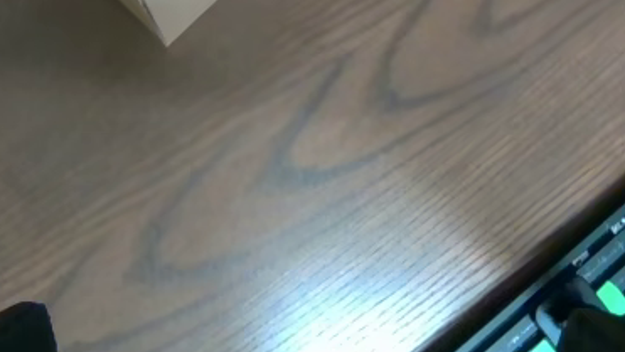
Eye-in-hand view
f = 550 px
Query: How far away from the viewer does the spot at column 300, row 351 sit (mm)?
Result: about 384 millimeters
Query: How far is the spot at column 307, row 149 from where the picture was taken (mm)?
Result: about 391 millimeters
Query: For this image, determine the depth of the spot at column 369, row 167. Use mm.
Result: about 395 millimeters
